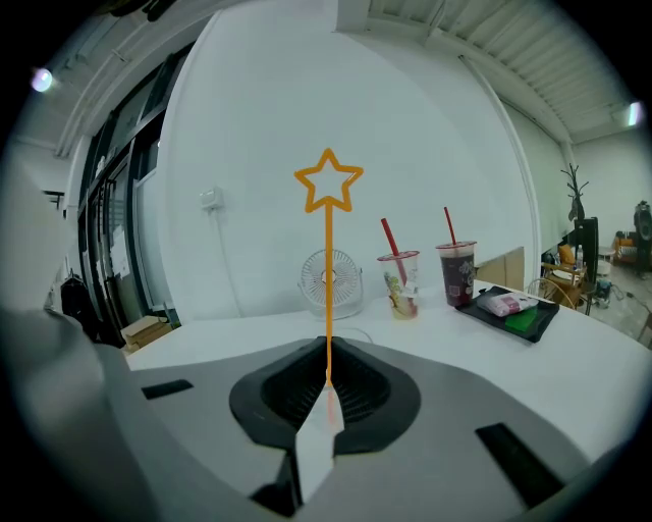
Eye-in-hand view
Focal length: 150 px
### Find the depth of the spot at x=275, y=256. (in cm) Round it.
Roughly 56 cm.

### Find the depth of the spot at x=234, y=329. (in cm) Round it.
Roughly 43 cm.

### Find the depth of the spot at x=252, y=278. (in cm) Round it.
Roughly 57 cm.

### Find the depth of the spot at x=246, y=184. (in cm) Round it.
Roughly 53 cm.

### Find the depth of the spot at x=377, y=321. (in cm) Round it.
Roughly 33 cm.

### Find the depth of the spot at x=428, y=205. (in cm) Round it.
Roughly 56 cm.

